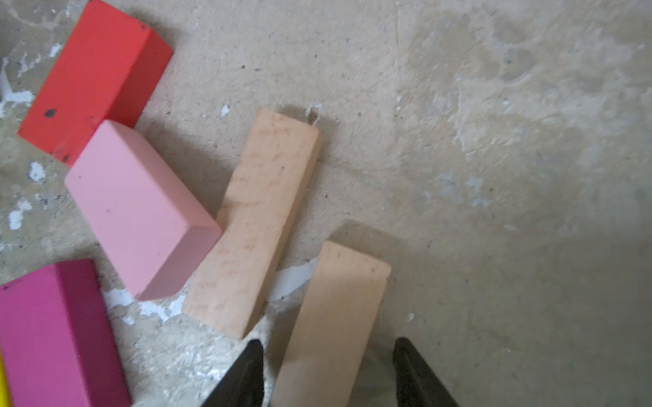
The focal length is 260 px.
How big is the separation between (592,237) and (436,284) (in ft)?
0.198

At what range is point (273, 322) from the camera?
0.104 m

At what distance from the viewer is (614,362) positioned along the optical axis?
3.61 inches

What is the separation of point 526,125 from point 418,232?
58 millimetres

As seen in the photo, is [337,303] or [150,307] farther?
[150,307]

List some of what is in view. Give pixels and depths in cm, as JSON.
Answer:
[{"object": "tan plank", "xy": [334, 298], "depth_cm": 8.8}]

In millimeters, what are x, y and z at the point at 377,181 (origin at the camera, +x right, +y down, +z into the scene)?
(21, -8, 104)

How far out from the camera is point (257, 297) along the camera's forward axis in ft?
0.300

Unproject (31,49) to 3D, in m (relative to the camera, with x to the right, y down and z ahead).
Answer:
(-0.139, -0.068, 0.124)

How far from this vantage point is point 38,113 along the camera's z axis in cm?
10.4

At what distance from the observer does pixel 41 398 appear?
0.094 m

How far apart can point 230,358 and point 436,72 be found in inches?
5.41

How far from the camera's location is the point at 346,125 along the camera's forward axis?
107 mm

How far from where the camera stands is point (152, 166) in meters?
0.097

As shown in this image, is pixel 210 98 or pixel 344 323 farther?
pixel 210 98

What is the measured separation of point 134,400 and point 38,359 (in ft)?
0.120

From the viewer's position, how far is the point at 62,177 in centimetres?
11.7
